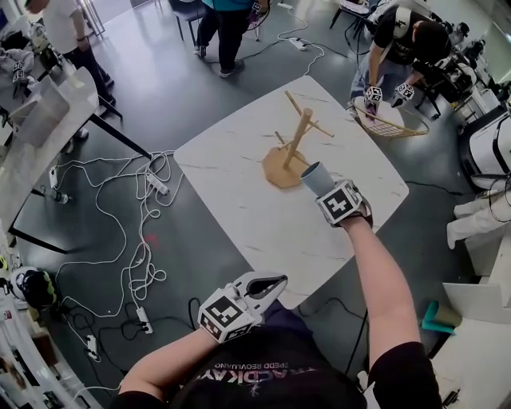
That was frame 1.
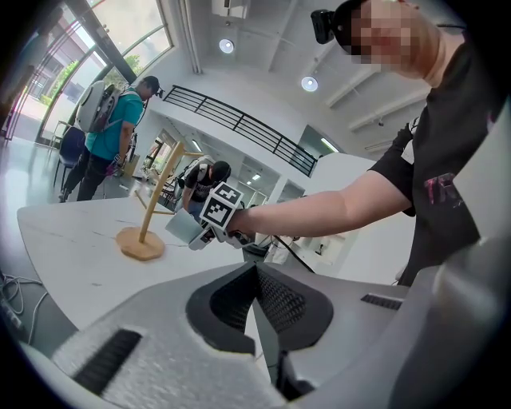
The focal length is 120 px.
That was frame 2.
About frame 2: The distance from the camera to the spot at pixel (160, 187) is 0.29 meters.
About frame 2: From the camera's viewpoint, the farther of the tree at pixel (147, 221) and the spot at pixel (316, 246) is the spot at pixel (316, 246).
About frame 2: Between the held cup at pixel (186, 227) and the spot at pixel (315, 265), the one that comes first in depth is the held cup at pixel (186, 227).
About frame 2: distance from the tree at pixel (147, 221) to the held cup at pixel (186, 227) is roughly 0.14 meters
